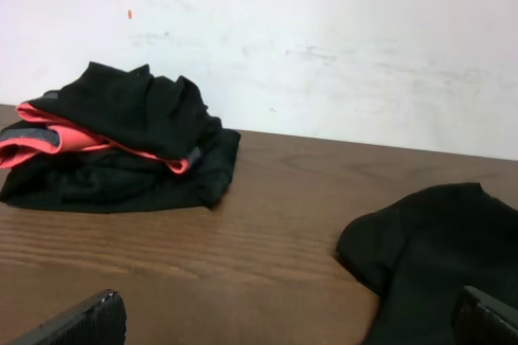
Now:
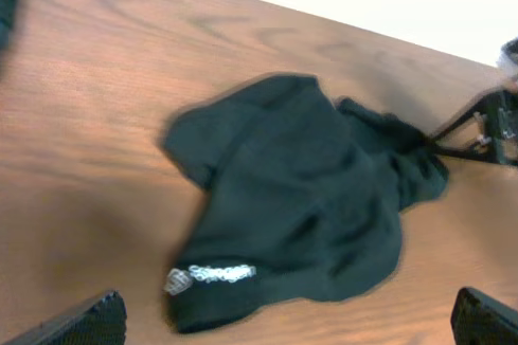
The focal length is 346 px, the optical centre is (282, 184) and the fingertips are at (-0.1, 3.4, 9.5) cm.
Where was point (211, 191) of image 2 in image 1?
[388, 290]
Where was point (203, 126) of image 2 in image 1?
[373, 229]
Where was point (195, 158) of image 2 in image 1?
[370, 259]
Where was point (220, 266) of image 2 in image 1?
out of view
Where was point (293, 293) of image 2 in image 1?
out of view
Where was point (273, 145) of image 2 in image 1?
[445, 243]
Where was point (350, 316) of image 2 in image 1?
out of view
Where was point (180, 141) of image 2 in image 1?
[353, 245]
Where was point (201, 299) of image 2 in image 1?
out of view
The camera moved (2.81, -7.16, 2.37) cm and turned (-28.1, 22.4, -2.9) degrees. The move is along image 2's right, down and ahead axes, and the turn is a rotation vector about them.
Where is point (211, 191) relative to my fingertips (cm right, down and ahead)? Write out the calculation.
In image 1: (388, 290)
Lens distortion: small
Without the rotation = (388, 290) rotated by (28.1, -22.4, 2.9) degrees = (245, 115)
Parallax in y = 115 − 191 = -76 px
Pixels from centre = 115 − 184 = -69 px
Depth = (focal length × move down − pixels from centre × move ahead) ÷ parallax = (346 × (-7.16) − (-69) × 2.37) ÷ (-76) = (-2477.36 − (-163.53)) ÷ (-76) = -2313.83 ÷ (-76) = 30.4 cm
Right of the camera = (x − centre x) × depth ÷ focal length = (211 − 282) × 30.4 ÷ 346 = -6.2 cm
Down from the camera = (y − centre y) × depth ÷ focal length = (191 − 184) × 30.4 ÷ 346 = 0.6 cm
From the fingertips = (right, down, depth) − fingertips = (-6.2, 0.6, 30.4) − (-0.1, 3.4, 9.5) = (-6.1, -2.8, 20.9) cm
Would closing now pinch that exact spot? no
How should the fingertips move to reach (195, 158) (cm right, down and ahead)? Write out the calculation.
In image 1: (370, 259)
Lens distortion: small
Without the rotation = (370, 259) rotated by (28.1, -22.4, 2.9) degrees = (231, 84)
Parallax in y = 84 − 158 = -74 px
Pixels from centre = 84 − 184 = -100 px
Depth = (focal length × move down − pixels from centre × move ahead) ÷ parallax = (346 × (-7.16) − (-100) × 2.37) ÷ (-74) = (-2477.36 − (-237)) ÷ (-74) = -2240.36 ÷ (-74) = 30.3 cm
Right of the camera = (x − centre x) × depth ÷ focal length = (195 − 282) × 30.3 ÷ 346 = -7.6 cm
Down from the camera = (y − centre y) × depth ÷ focal length = (158 − 184) × 30.3 ÷ 346 = -2.3 cm
From the fingertips = (right, down, depth) − fingertips = (-7.6, -2.3, 30.3) − (-0.1, 3.4, 9.5) = (-7.5, -5.7, 20.8) cm
Would closing now pinch that exact spot? no
